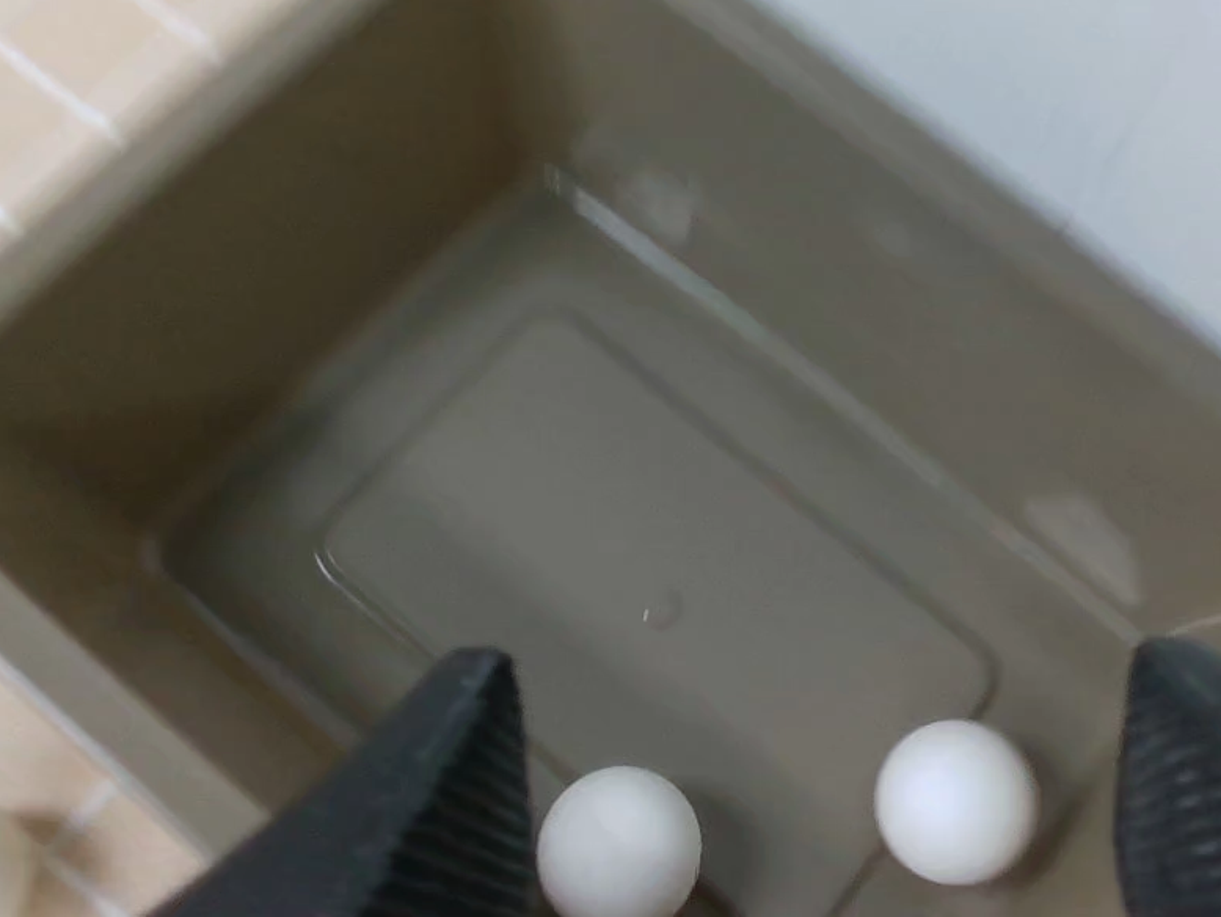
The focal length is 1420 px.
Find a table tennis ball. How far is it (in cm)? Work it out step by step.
Location: (954, 785)
Edge pixels: (874, 803), (1036, 803)
Size in the image = 1036 - 874 = 162 px
True size ≈ 3.9 cm
Depth = focal length * true size / size in the image = 1420 * 3.9 / 162 = 34.2 cm
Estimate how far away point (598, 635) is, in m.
0.378
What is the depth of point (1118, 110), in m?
0.307
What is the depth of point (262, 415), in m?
0.388
